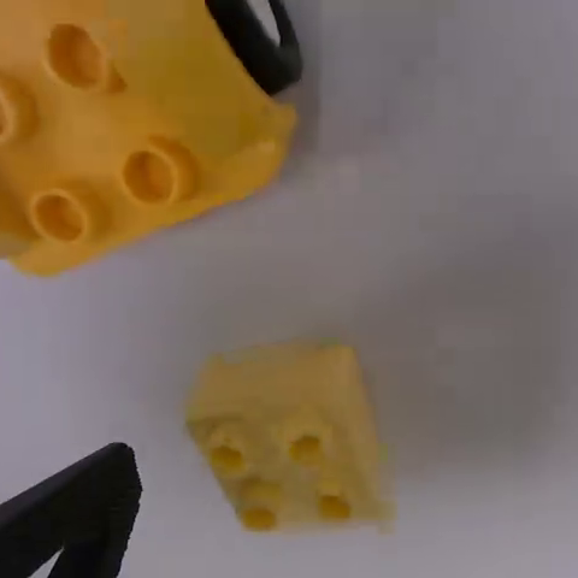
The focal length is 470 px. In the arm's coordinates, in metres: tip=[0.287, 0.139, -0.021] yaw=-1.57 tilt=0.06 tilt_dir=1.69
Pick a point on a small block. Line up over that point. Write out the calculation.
Small block: at (289, 440)
Spot straight below the gripper: (363, 466)
Offset right in the image ~ -0.014 m
Offset up in the image ~ 0.008 m
Image right, in the arm's axes = (cos(yaw), sin(yaw)) = (cos(-1.57), sin(-1.57)) = (0.001, -1.000)
Image up, in the arm's axes = (-sin(yaw), cos(yaw)) = (1.000, 0.001)
Move = offset right * image right + offset up * image up = -0.014 * (0.001, -1.000) + 0.008 * (1.000, 0.001) = (0.008, 0.014) m
New position = tip + move = (0.287, 0.139) + (0.008, 0.014) = (0.295, 0.153) m
Distance to move = sqrt(0.008**2 + 0.014**2) = 0.016 m
Lined up before the move (within 0.02 m)? 0.016 < 0.02, so yes
